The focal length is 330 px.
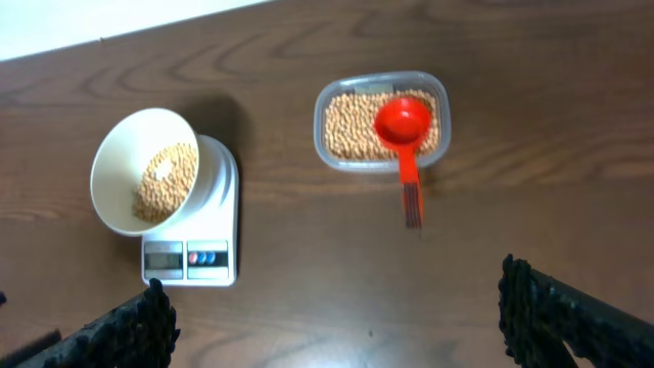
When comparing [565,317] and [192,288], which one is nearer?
[565,317]

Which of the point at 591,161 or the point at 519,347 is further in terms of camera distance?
the point at 591,161

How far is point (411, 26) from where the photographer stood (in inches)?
19.31

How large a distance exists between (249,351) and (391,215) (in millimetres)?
264

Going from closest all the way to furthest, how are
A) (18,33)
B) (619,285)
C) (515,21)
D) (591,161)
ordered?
1. (619,285)
2. (591,161)
3. (515,21)
4. (18,33)

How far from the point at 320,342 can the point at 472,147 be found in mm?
320

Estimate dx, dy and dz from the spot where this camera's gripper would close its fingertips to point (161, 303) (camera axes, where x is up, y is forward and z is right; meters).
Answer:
(0.001, -0.002, -0.046)

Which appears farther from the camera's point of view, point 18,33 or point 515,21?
point 18,33

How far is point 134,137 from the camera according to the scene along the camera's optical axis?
18.49 inches

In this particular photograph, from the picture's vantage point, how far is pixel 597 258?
1.218ft

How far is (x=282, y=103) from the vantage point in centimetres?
51.3

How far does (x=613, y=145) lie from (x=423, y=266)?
0.268 m

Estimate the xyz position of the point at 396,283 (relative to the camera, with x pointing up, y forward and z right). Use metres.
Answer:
(-0.128, 0.418, 0.092)

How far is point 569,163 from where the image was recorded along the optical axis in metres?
0.399

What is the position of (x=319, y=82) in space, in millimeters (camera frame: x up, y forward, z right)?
(152, 506, -7)

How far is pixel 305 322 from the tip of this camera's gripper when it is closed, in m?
0.372

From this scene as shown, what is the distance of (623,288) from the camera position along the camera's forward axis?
35.9 centimetres

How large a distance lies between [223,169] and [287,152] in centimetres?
9.5

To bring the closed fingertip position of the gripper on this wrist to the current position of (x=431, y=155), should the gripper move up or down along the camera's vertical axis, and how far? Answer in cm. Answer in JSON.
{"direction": "up", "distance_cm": 6.5}

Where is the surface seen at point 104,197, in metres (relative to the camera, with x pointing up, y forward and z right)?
(-0.021, 0.439, -0.292)

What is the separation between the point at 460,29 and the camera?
0.471 m

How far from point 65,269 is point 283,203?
0.394 metres

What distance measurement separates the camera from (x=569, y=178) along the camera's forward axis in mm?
396

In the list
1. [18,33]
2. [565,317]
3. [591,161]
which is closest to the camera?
[565,317]

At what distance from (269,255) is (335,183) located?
0.449 feet

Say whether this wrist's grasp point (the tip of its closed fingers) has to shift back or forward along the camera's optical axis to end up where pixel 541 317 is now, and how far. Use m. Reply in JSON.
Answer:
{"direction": "back", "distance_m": 0.024}

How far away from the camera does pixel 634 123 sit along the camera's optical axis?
0.393 metres
